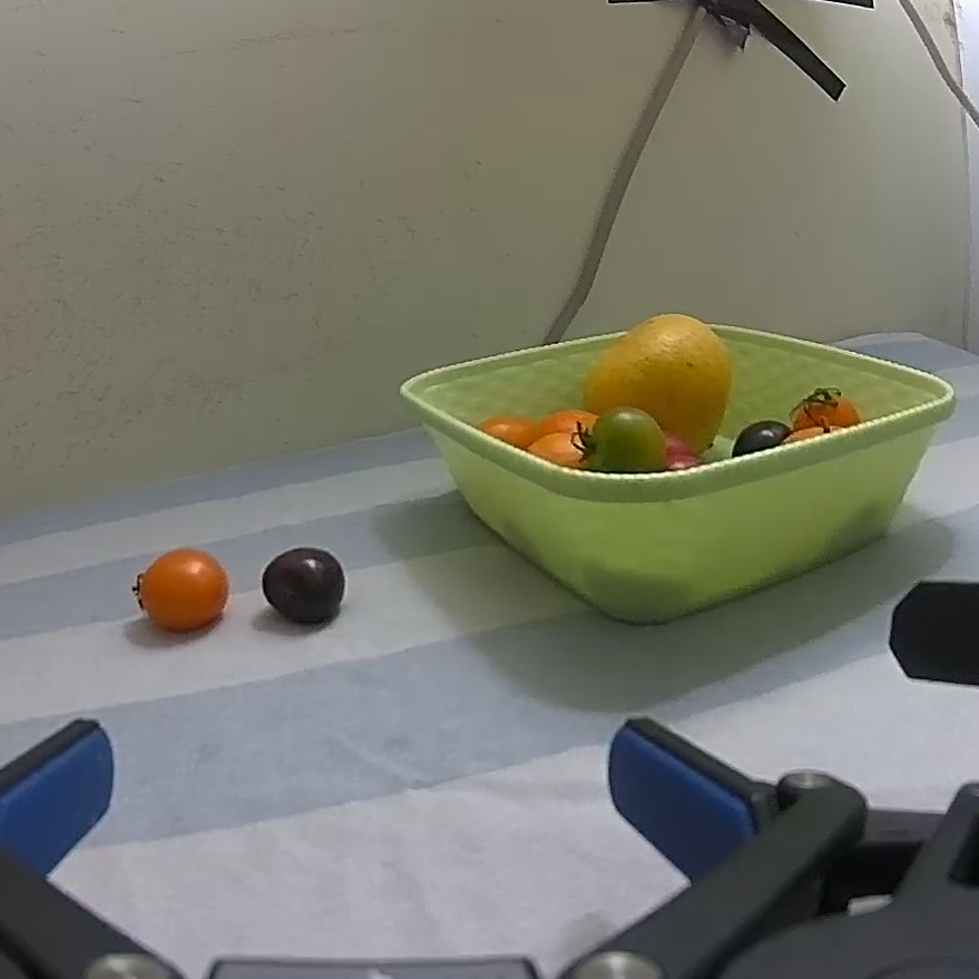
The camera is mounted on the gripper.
<question>Up or down in the image: which way must the orange tomato near (182,594) move to reach the big yellow-orange fruit near (664,366)?</question>
<answer>up</answer>
<question>Image-space vertical direction needed to move the orange tomato near (182,594) onto the green tomato near (627,442): up or down?</question>
<answer>up</answer>
<question>Pick the orange tomato near (182,594) as your reference: is the big yellow-orange fruit near (664,366) to the left or to the right in the frame?</question>
<answer>right</answer>
<question>I need the orange tomato near (182,594) at the green tomato near (627,442). Do I move it left or right in the picture?</question>
<answer>right</answer>
<question>From this view, does the orange tomato near (182,594) appear wider than 2 cm? (Y/N)</question>
<answer>Y.</answer>
